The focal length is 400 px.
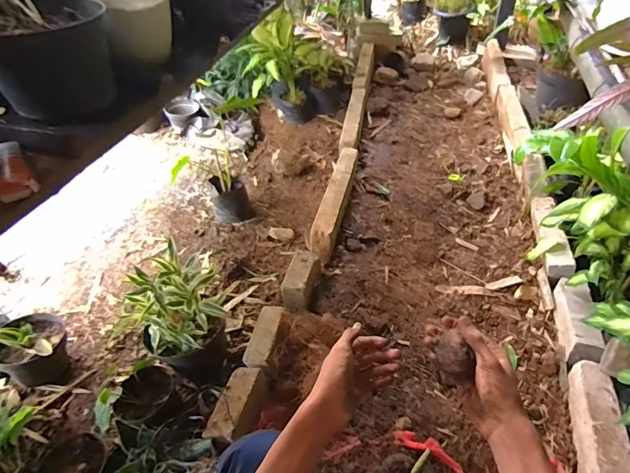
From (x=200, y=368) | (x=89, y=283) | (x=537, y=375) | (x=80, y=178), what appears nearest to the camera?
(x=537, y=375)

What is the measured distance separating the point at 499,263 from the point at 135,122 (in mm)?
1168

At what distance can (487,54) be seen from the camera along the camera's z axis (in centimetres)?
226.6

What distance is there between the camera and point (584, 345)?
3.141ft

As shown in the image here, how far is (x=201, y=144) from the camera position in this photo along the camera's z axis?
81.36 inches

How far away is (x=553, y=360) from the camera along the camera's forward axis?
101.6cm

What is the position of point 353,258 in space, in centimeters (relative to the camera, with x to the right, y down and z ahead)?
(14.5, 8.0, 143.0)

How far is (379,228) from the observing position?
1.538 metres

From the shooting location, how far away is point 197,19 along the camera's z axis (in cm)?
108.1

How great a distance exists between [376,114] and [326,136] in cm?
31.0

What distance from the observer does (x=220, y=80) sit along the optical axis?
7.285ft

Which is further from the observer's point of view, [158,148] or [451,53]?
[451,53]

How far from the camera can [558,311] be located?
1082 millimetres

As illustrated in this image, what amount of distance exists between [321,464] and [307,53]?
1852mm

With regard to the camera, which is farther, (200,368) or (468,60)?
(468,60)

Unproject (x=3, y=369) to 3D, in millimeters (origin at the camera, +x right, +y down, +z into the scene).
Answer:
(-807, 346, 1126)

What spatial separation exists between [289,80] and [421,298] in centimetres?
142.1

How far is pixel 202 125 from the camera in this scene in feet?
6.813

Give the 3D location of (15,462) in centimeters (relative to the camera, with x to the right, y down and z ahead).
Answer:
(-63.9, 48.6, 92.3)

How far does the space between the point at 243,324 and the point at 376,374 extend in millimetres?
786

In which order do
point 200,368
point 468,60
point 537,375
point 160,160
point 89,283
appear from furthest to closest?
point 468,60 → point 160,160 → point 89,283 → point 200,368 → point 537,375

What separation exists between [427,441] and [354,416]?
19.1 centimetres
